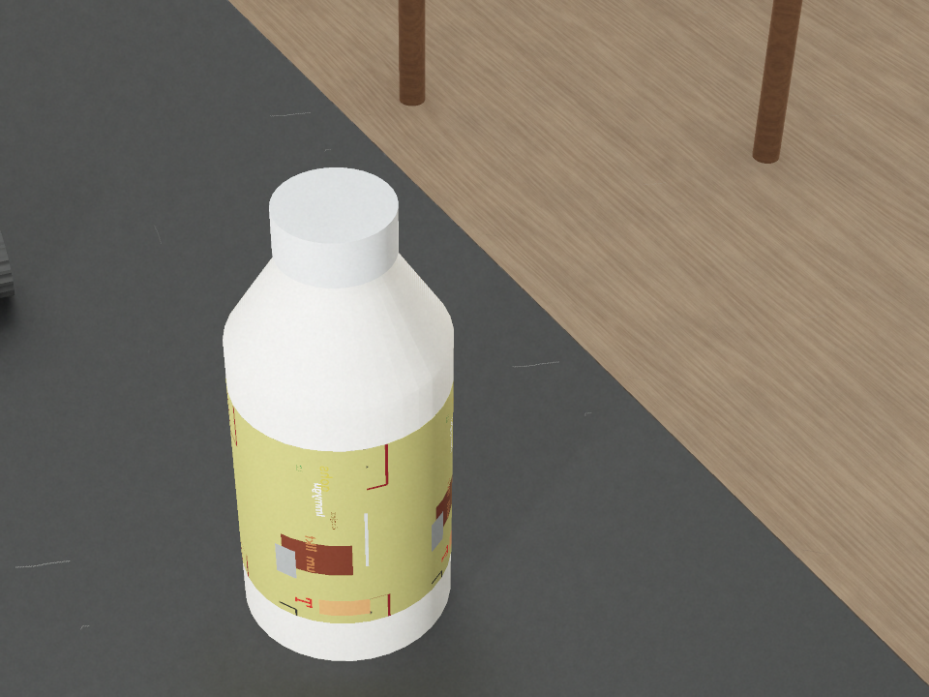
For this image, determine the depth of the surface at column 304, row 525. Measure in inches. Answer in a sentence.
I'd estimate 18.4 inches.
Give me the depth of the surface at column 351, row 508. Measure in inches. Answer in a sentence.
It's roughly 18.1 inches from the lens.
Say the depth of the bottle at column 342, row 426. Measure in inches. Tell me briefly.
Approximately 17.4 inches.
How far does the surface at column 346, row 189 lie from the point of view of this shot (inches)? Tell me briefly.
17.3 inches from the camera.
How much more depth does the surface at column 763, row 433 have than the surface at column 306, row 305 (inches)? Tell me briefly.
by 46.4 inches
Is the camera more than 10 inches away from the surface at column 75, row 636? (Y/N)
Y
